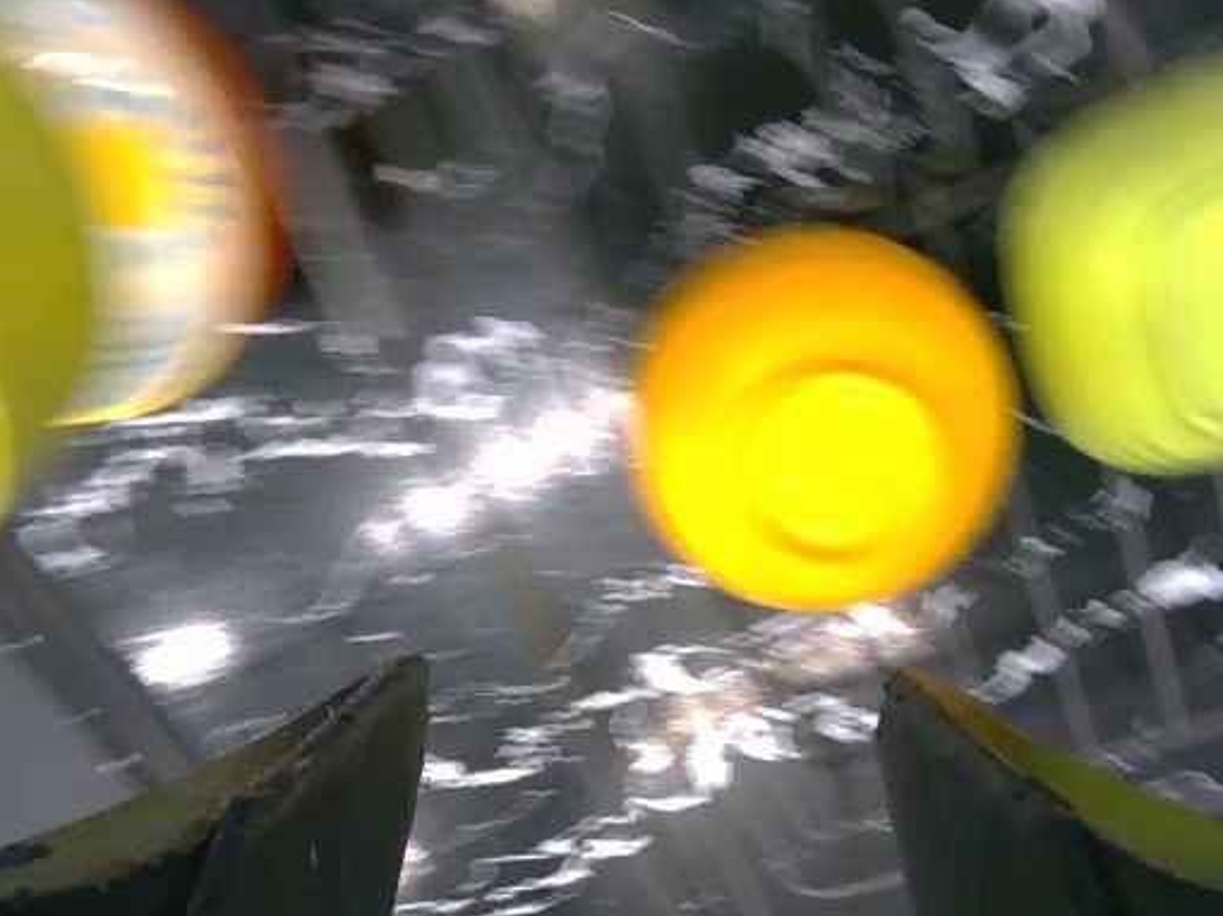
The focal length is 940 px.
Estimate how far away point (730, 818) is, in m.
0.371
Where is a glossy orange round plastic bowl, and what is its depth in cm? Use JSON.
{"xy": [826, 430], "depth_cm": 22.9}
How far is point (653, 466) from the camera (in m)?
0.259
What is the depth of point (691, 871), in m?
0.383
